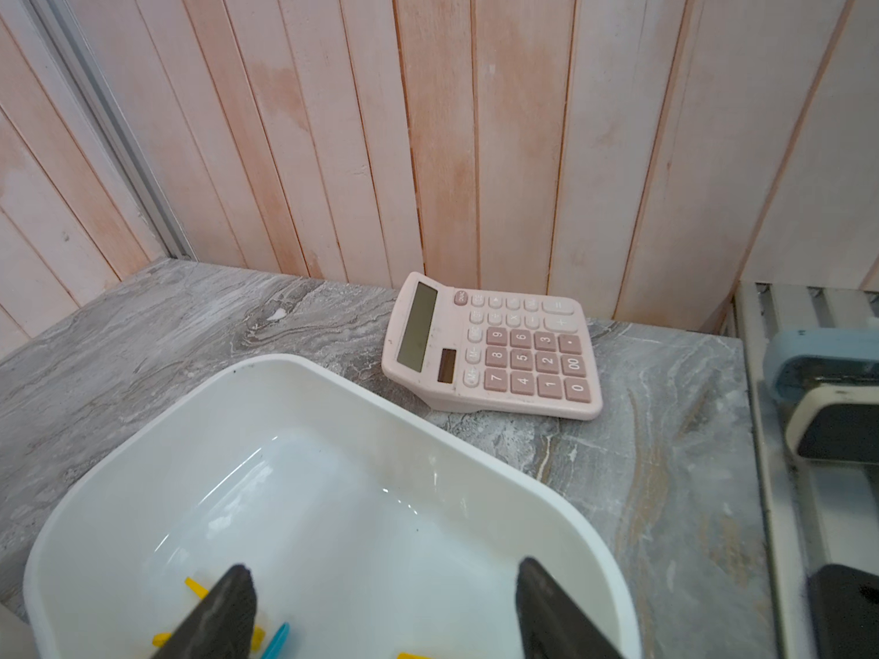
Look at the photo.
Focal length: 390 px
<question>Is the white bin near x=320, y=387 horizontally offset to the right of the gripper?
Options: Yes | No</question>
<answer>No</answer>
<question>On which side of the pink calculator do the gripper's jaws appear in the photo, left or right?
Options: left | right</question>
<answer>left</answer>
